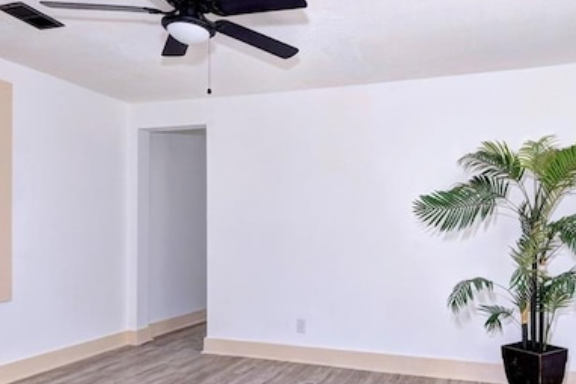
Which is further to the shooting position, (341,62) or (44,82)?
(44,82)

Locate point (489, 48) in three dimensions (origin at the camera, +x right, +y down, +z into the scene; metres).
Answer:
(1.41, -0.99, 3.16)

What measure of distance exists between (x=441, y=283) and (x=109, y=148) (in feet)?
11.4

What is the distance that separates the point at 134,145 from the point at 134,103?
428mm

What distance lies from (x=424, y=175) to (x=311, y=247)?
1.19m

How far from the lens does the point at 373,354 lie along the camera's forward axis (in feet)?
12.2

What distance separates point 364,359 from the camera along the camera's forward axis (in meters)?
3.76

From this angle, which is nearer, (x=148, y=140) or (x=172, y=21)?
(x=172, y=21)

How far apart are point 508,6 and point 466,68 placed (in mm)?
975

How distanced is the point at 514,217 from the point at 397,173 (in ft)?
3.33

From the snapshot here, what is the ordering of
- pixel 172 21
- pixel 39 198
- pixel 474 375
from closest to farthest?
pixel 172 21 < pixel 474 375 < pixel 39 198

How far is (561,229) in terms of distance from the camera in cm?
266

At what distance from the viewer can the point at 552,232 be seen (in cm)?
272

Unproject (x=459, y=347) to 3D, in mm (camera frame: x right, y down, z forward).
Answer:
(1384, 1255, 3435)

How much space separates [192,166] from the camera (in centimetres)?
604

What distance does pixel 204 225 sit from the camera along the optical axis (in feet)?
20.3

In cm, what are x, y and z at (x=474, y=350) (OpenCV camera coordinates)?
(149, 126, 338)

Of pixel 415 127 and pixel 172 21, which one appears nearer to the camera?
pixel 172 21

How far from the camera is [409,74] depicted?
3738mm

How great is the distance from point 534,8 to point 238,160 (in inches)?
110

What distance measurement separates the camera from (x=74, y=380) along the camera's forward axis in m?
3.72

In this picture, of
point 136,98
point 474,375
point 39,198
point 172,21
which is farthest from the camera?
point 136,98

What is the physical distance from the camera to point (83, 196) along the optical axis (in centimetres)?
454
